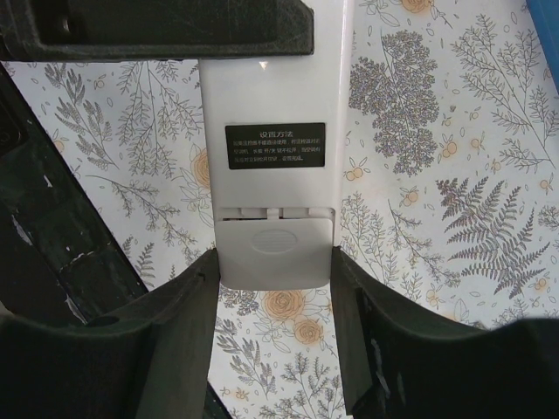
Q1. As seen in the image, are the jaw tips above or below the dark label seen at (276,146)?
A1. below

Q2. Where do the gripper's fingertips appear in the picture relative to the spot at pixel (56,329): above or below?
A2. above

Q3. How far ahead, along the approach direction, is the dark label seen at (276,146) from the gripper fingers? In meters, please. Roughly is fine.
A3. 0.02 m

